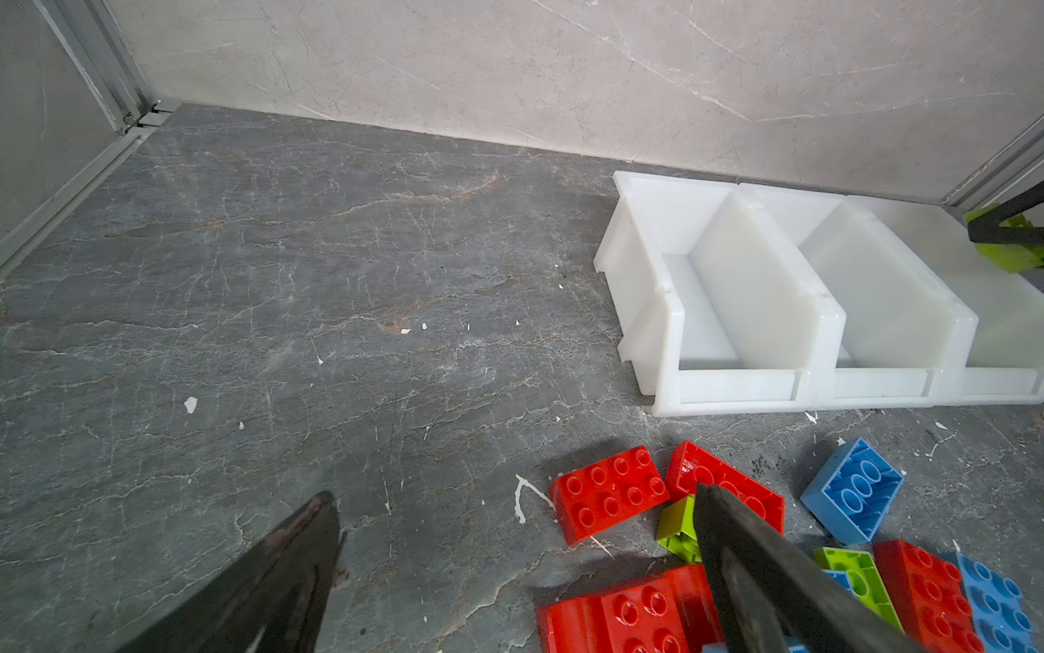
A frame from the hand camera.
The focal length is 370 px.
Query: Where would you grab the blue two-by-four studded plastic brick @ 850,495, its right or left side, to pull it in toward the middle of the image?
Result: Left.
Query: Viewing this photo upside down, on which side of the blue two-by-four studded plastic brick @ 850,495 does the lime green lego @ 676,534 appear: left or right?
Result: Right.
